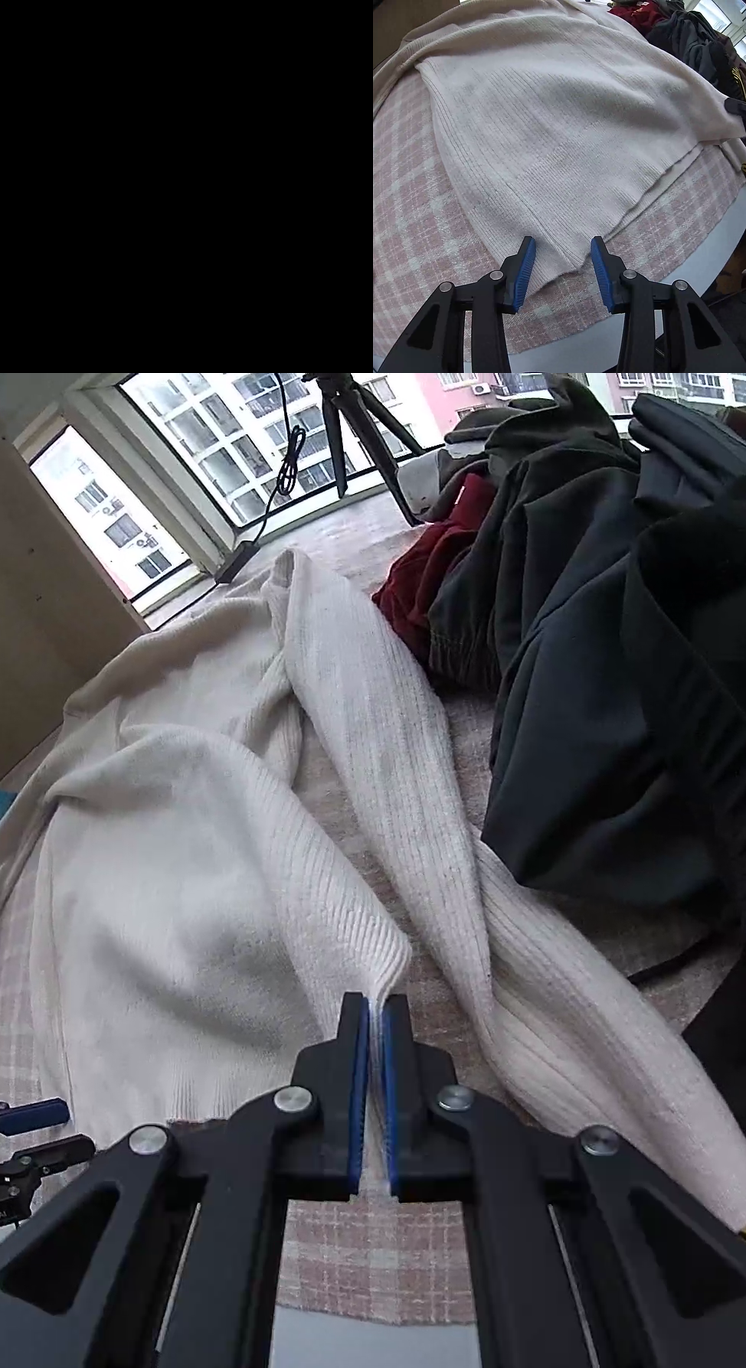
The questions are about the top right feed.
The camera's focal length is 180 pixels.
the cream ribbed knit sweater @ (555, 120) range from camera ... 12.8 centimeters
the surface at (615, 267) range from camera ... 8.0 centimeters
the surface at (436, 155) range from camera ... 11.7 centimeters
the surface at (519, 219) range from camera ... 11.0 centimeters
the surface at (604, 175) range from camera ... 13.0 centimeters
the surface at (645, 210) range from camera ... 13.0 centimeters
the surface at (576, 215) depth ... 12.0 centimeters
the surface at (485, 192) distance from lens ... 10.9 centimeters
